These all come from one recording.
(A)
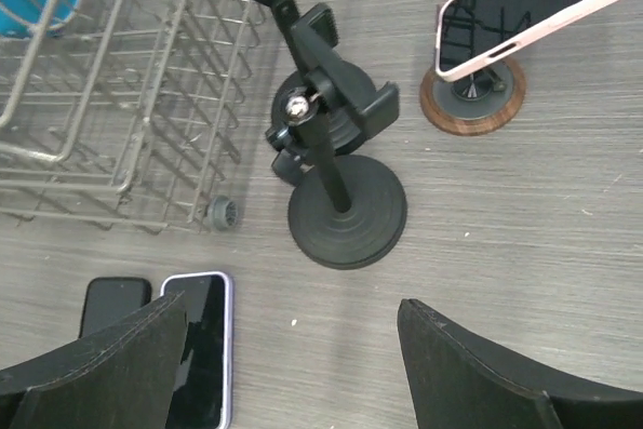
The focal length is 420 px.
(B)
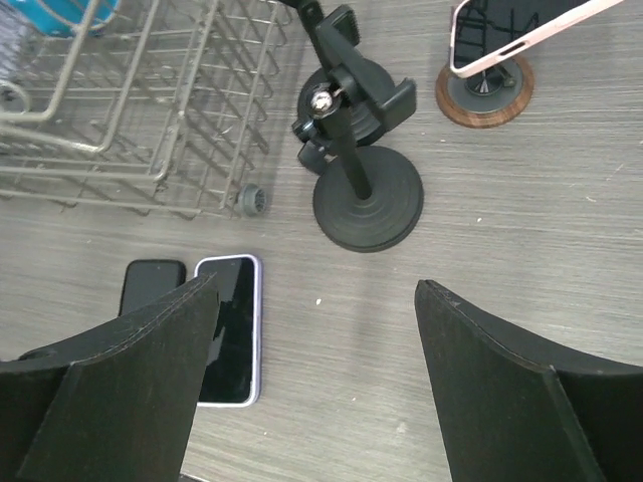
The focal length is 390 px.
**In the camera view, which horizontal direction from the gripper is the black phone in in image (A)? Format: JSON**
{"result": "left"}

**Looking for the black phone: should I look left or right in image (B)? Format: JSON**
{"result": "left"}

